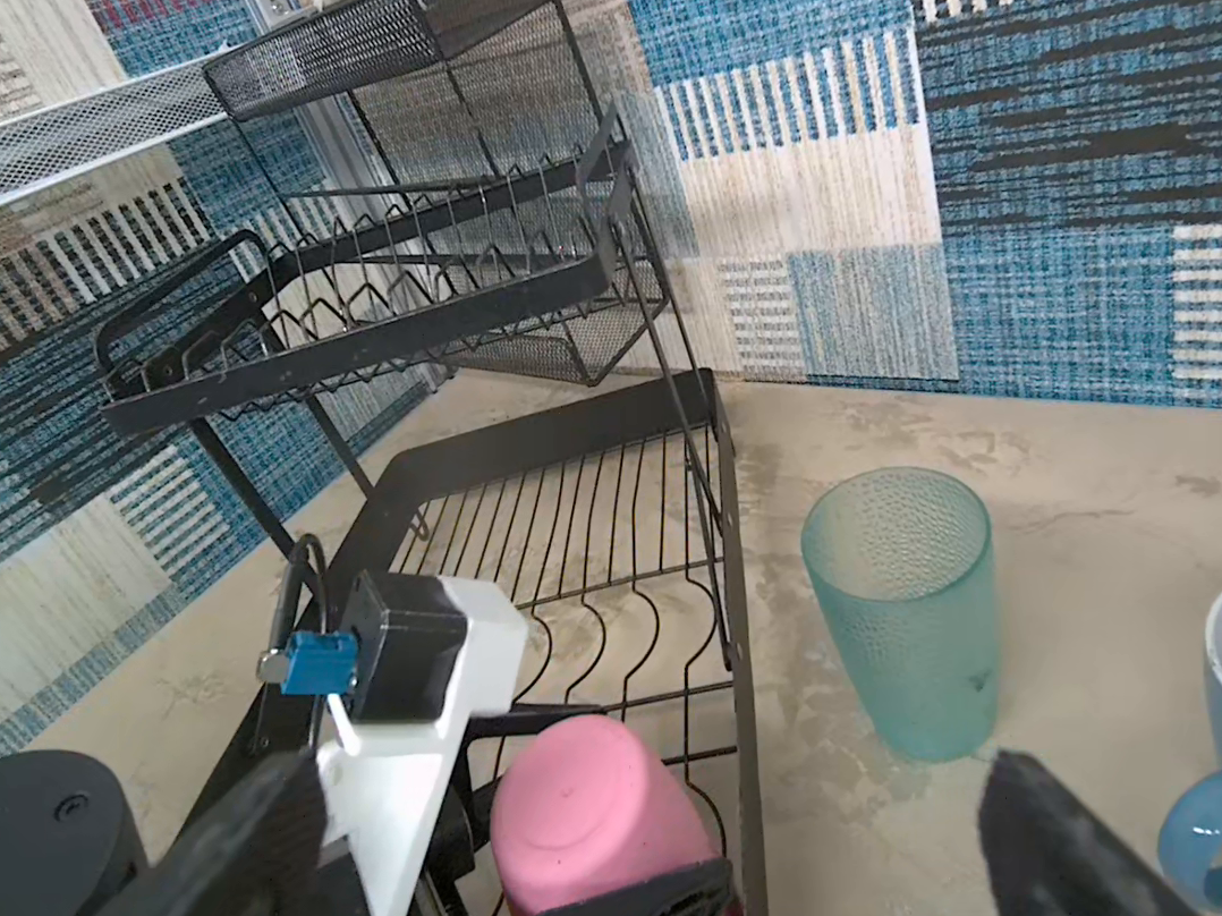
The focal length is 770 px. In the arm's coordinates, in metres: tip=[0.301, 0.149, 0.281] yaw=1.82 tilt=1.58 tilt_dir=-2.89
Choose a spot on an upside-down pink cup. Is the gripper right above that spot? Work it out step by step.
Upside-down pink cup: pixel (586, 817)
Going straight down, the gripper lands: below the image
Offset right in the image ≈ -0.071 m
Offset up in the image ≈ 0.107 m
Image right, in the arm's axes = (cos(yaw), sin(yaw)) = (cos(1.82), sin(1.82)) = (-0.247, 0.969)
Image up, in the arm's axes = (-sin(yaw), cos(yaw)) = (-0.969, -0.247)
Move = offset right × image right + offset up × image up = -0.071 × (-0.247, 0.969) + 0.107 × (-0.969, -0.247) = (-0.086, -0.095) m
Goal = tip + move = (0.301, 0.149) + (-0.086, -0.095) = (0.215, 0.054) m
Length of the move = √((-0.086)² + (-0.095)²) = 0.128 m
Lined up (within 0.02 m)? 0.128 ≥ 0.02, so no
